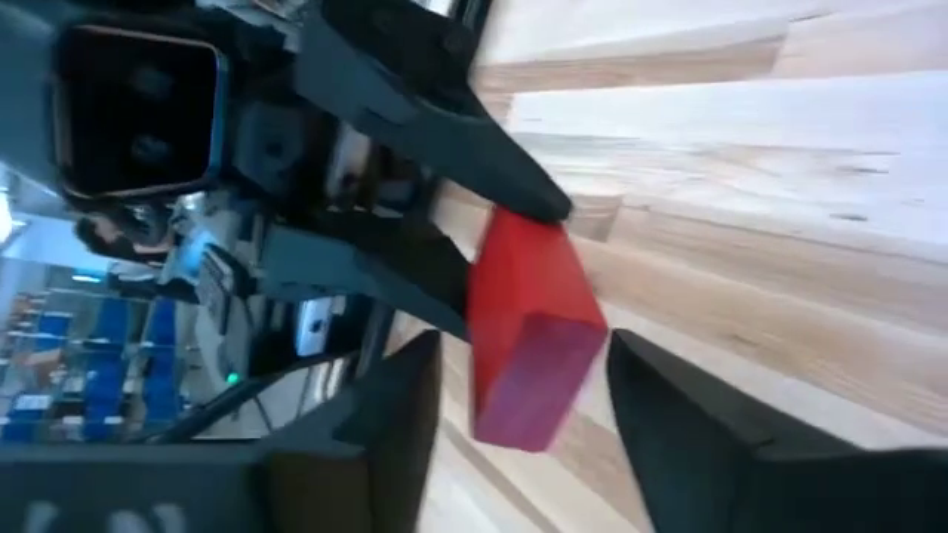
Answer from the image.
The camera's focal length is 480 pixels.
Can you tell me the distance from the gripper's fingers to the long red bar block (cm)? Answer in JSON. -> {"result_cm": 2.4}
